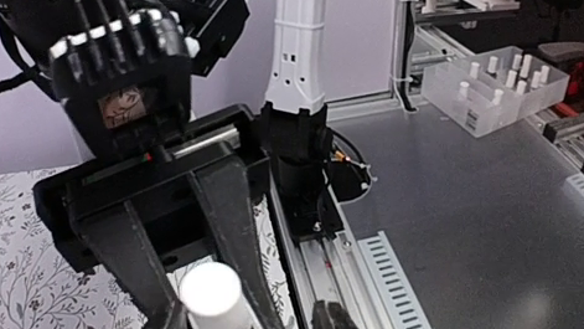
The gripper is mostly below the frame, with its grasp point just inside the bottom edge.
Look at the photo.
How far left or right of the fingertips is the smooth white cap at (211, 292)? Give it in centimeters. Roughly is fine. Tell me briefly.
1 cm left.
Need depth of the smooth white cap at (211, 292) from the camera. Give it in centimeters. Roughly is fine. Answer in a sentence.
It's 10 cm away.
